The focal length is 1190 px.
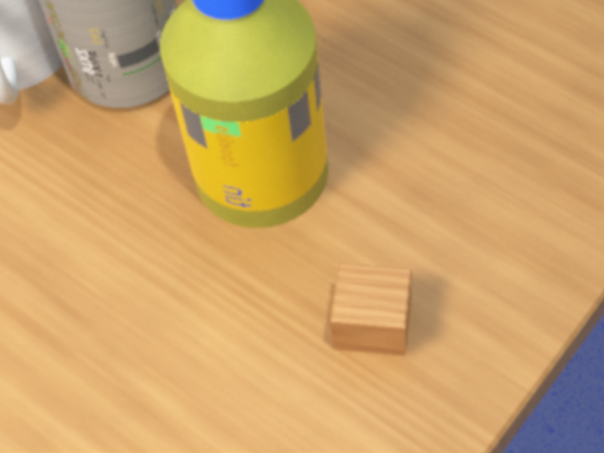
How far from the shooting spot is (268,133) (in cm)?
50.4

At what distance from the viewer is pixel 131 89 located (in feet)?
1.937

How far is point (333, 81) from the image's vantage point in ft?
1.995

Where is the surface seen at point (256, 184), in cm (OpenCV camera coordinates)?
(-2.0, -1.9, 53.3)

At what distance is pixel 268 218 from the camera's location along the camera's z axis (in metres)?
0.558

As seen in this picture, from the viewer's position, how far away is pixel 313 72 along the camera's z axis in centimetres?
50.2

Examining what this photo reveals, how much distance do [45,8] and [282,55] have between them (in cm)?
13.6

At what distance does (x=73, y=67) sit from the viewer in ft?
1.921

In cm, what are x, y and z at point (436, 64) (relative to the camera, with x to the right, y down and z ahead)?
(6.9, -8.3, 60.9)

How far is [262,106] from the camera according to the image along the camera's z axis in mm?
489

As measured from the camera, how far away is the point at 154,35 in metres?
0.571

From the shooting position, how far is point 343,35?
0.624 meters

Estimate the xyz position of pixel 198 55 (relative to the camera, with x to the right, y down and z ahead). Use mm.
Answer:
(-41, -68, 481)
